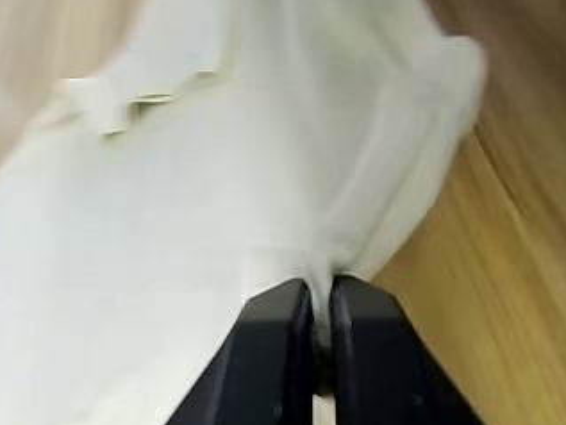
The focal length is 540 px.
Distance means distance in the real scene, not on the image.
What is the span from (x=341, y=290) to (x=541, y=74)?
10.4cm

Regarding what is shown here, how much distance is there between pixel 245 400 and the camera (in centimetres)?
6.5

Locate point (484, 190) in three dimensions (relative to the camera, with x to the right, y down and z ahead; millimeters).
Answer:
(55, -6, 144)

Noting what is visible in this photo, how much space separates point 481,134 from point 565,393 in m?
0.072

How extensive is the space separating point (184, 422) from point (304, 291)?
0.103ft

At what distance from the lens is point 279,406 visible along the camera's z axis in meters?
0.064

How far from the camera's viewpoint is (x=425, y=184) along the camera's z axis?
135mm

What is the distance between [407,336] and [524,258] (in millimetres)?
72

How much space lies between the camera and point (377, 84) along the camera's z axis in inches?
5.83

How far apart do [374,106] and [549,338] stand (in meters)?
0.072

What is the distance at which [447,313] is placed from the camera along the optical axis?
0.136 meters

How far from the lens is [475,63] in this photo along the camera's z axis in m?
0.151

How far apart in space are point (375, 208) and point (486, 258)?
0.032 metres

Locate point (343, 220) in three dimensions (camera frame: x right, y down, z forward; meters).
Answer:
(0.015, 0.002, 0.131)

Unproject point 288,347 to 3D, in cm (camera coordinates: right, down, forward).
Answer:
(0.1, 1.8, 7.2)

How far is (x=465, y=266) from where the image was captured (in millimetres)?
138

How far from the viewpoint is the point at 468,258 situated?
138mm

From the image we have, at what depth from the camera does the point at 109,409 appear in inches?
6.87
